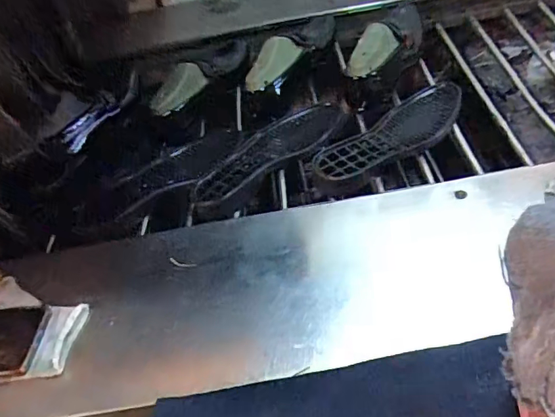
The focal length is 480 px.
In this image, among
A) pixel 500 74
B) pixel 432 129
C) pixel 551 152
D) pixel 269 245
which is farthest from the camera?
pixel 500 74

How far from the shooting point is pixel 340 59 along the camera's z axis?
0.951 meters

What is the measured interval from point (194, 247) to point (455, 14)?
68.8 centimetres

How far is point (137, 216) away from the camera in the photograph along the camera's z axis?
26.52 inches

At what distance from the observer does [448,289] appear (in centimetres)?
55.7

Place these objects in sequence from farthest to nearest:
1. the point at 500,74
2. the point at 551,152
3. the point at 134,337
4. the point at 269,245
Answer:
the point at 500,74 → the point at 551,152 → the point at 134,337 → the point at 269,245

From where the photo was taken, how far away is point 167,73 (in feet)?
2.904

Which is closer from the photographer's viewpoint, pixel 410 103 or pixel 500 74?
pixel 410 103

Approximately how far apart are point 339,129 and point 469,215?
24.1cm

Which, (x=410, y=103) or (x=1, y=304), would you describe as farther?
(x=410, y=103)

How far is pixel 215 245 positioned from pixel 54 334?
19.1 cm

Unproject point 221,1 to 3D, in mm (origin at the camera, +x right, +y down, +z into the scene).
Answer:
(-120, -439, 1021)

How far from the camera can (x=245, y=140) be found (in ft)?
2.377

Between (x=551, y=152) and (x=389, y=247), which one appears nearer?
(x=389, y=247)

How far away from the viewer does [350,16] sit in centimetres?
89.6

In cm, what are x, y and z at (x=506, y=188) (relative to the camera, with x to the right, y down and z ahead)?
(26.4, -2.3, 54.6)

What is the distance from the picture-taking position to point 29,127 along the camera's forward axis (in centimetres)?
70.4

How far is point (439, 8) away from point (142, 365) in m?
0.794

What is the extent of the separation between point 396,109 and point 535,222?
1.784 ft

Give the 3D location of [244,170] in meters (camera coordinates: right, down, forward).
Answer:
(-0.049, -0.056, 0.699)

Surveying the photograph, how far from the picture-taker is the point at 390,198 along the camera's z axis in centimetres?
57.2

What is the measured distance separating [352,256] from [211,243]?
163 mm

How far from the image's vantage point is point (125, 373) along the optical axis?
2.018ft
